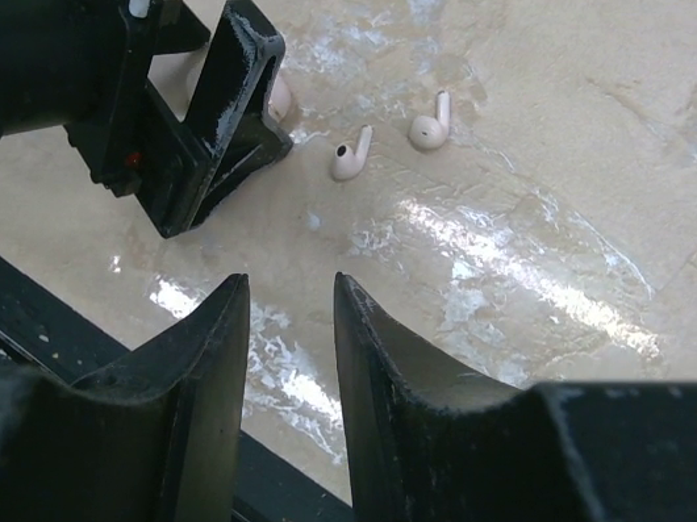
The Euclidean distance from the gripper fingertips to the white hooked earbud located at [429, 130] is 13 centimetres.
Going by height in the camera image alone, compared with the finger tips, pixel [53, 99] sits higher.
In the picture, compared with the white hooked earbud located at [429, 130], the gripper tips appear lower.
